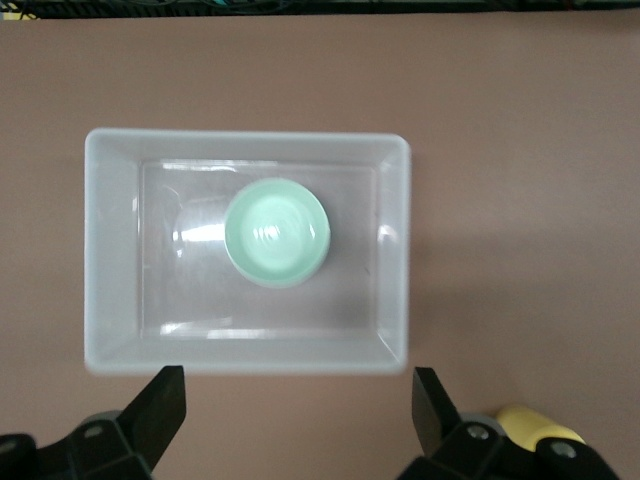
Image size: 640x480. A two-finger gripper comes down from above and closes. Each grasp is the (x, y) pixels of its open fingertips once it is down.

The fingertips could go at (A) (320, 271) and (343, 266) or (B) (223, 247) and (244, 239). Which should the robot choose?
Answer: B

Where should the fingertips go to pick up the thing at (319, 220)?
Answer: [[299, 220], [339, 229]]

